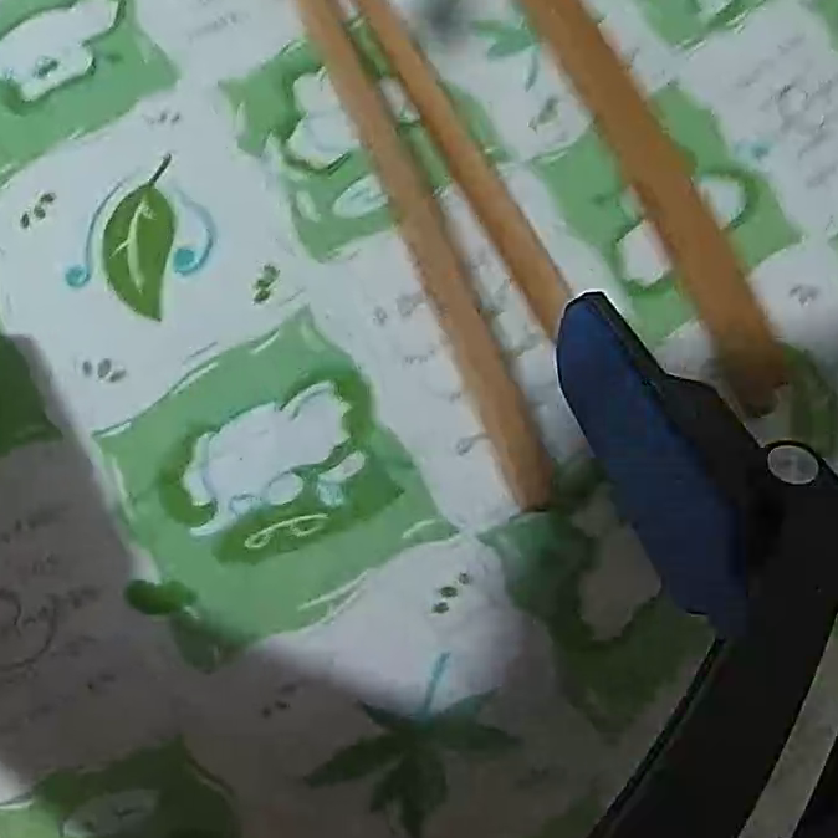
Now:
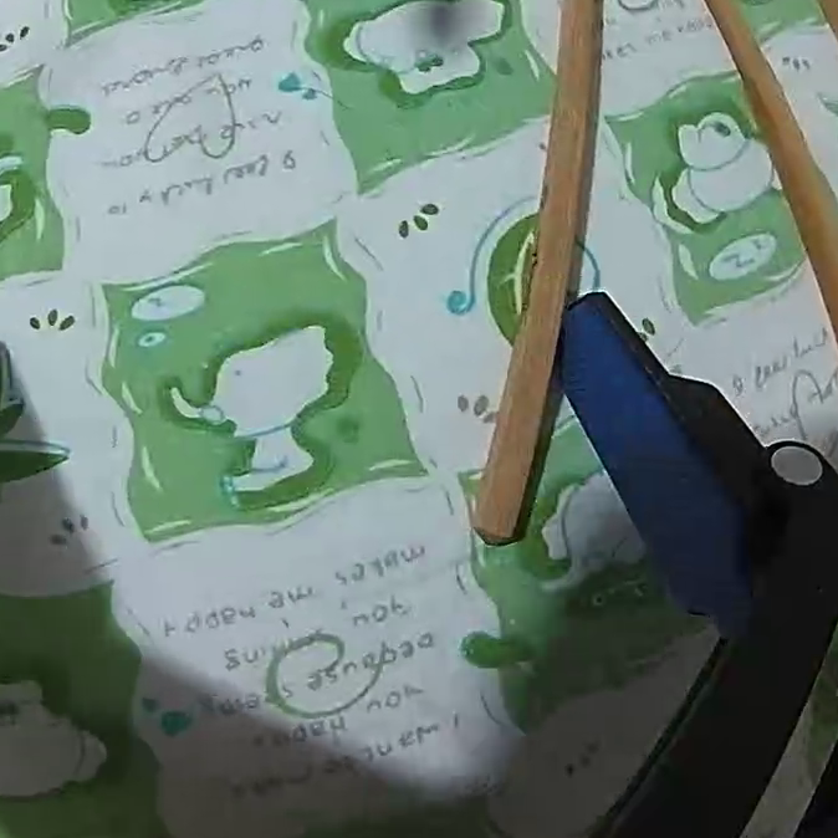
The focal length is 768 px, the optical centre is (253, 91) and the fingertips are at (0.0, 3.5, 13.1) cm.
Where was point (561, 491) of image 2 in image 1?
[195, 439]
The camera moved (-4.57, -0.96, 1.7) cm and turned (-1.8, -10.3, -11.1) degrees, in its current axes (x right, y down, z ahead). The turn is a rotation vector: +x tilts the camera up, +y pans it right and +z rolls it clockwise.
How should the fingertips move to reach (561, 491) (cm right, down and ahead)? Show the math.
Same point in image 1: (195, 439)
Lens distortion: too large to triangulate
Estimated depth ≈ 9.8 cm
Right of the camera ≈ 4.7 cm
Down from the camera ≈ 6.1 cm
Offset = (right, down, depth) - fingertips = (4.7, 6.1, 9.8) - (0.0, 3.5, 13.1) = (4.7, 2.6, -3.3) cm
Would closing now pinch that exact spot? maybe
